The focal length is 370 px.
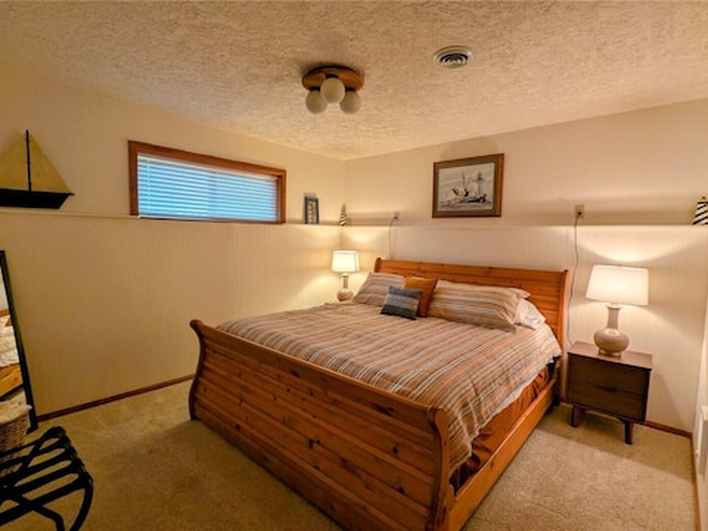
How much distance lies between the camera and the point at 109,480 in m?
2.02

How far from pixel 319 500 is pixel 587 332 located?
8.01 feet

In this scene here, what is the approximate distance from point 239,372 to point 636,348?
114 inches

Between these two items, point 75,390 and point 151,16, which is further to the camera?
point 75,390

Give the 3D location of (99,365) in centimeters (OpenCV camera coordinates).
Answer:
(-200, 78, 288)

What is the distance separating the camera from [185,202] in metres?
3.40

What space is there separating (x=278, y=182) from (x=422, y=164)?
1612mm

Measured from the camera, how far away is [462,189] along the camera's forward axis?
3.70 meters

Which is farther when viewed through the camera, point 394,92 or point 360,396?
point 394,92

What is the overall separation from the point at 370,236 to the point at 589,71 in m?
2.68

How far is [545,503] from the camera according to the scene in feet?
6.24

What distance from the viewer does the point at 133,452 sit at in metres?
2.28

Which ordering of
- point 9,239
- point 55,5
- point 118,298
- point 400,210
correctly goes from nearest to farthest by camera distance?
point 55,5, point 9,239, point 118,298, point 400,210

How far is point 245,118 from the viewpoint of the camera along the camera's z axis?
318 cm

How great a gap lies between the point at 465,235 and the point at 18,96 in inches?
143

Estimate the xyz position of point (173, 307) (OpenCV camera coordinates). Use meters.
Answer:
(-1.62, 0.38, 3.28)

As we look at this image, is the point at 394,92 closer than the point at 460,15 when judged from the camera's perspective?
No

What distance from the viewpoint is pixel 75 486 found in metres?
1.26

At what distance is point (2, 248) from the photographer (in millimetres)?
2416

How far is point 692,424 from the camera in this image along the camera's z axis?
2604 mm

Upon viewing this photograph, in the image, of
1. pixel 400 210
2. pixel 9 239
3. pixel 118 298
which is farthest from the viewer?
pixel 400 210

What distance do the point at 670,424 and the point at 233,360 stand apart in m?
3.15

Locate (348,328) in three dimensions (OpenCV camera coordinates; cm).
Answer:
(-4, 46, 268)
